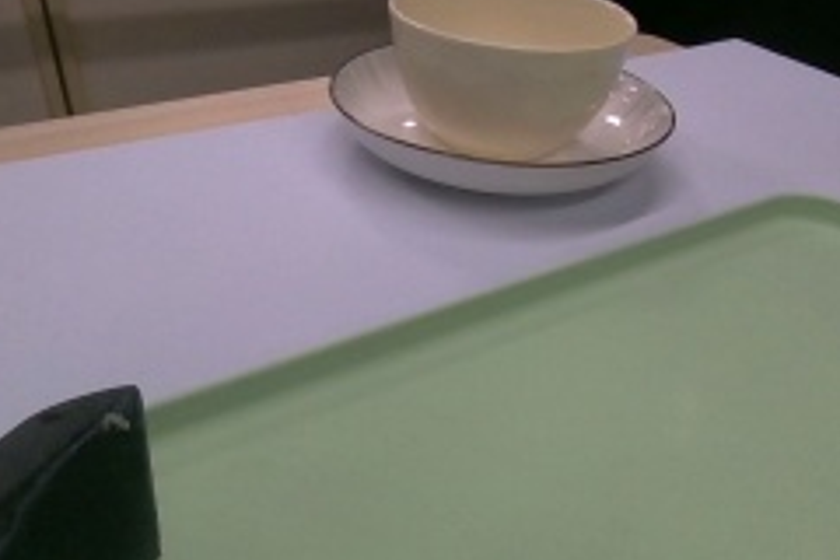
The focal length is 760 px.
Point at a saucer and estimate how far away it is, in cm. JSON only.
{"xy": [628, 127], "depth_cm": 41.5}
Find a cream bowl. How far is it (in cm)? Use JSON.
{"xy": [495, 19], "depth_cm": 42.4}
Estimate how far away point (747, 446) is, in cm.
24.9
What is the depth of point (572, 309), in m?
0.298
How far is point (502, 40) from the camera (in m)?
0.430
